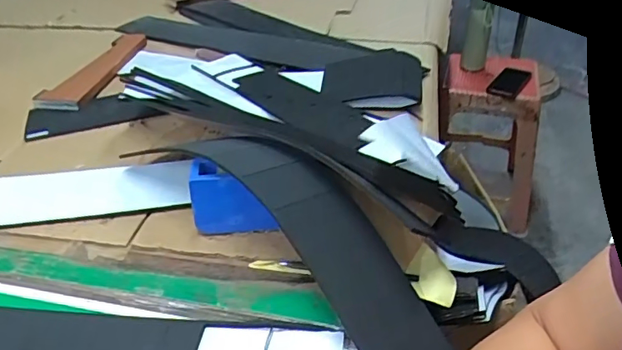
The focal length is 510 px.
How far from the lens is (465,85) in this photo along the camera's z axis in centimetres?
147.2

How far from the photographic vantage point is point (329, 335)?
1.538 ft

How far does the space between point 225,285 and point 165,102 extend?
0.33 m

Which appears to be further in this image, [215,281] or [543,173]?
[543,173]

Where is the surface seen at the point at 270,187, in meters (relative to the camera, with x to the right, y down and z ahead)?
(-0.039, 0.012, 0.487)

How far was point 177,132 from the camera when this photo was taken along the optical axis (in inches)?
29.73

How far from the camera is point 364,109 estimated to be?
2.594 feet

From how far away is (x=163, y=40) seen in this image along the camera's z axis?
1067 millimetres

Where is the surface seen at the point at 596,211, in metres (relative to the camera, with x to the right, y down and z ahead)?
(0.890, 0.113, 1.588)

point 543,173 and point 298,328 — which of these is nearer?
point 298,328

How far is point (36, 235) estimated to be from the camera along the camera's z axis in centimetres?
58.5

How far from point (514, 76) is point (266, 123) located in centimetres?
104.5

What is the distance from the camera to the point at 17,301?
51.6 cm

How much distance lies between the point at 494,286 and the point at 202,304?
2.272ft

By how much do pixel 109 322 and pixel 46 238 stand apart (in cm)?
15.7

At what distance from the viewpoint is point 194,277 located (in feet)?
1.73

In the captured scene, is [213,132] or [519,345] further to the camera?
[213,132]

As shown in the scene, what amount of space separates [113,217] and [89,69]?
0.47 meters

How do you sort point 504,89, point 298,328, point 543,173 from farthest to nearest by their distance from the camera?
point 543,173, point 504,89, point 298,328

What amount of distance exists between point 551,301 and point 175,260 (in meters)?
0.37

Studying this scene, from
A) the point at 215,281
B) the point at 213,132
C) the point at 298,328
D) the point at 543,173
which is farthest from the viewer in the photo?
the point at 543,173

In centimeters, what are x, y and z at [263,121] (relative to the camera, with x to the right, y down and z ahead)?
(-5.9, -6.8, 64.1)

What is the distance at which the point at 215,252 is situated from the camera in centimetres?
55.5
